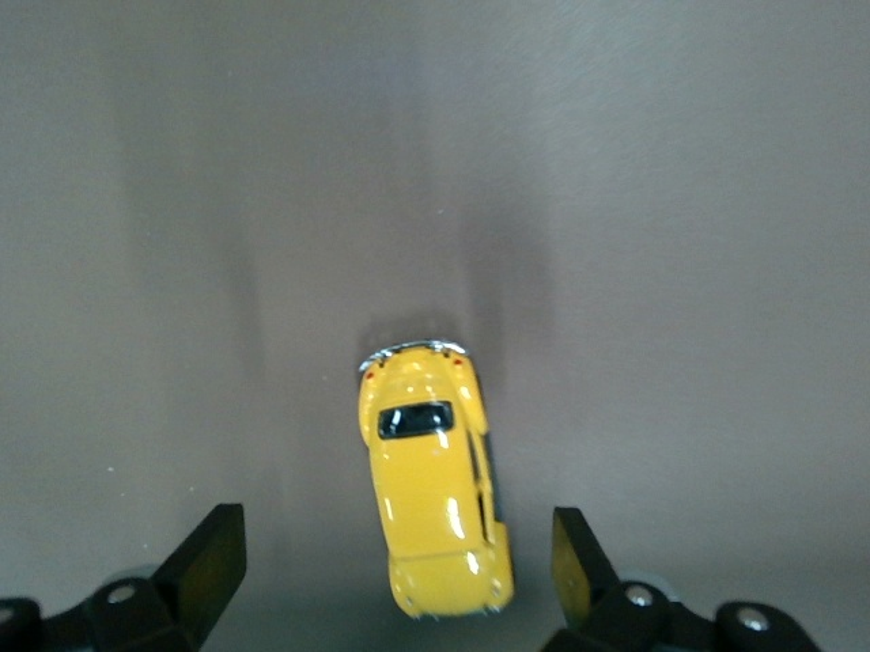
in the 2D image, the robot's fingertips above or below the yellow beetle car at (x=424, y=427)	below
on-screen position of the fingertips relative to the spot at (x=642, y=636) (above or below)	above
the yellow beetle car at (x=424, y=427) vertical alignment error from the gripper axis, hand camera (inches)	1.0 up
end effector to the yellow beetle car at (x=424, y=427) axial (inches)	0.7
